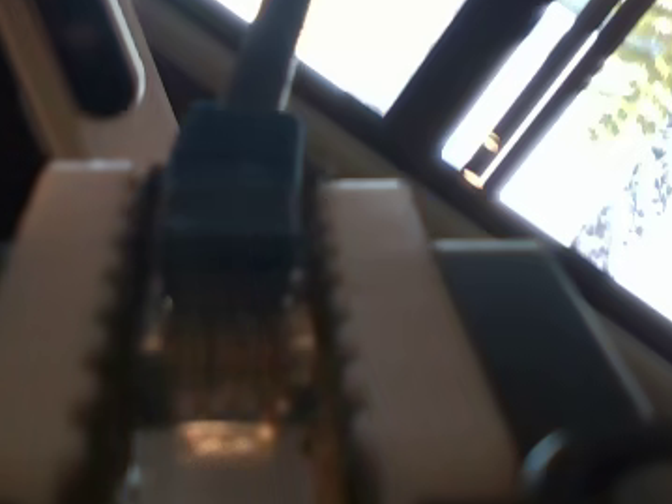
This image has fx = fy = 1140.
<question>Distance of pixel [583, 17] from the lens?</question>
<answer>3082mm</answer>
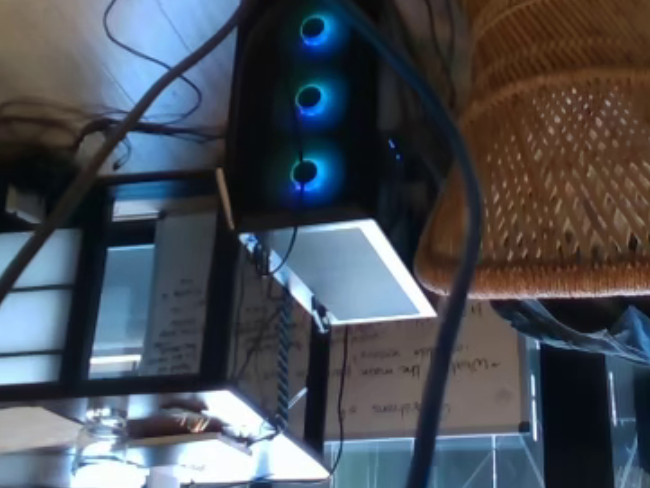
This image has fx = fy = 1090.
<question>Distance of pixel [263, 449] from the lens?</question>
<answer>2006mm</answer>
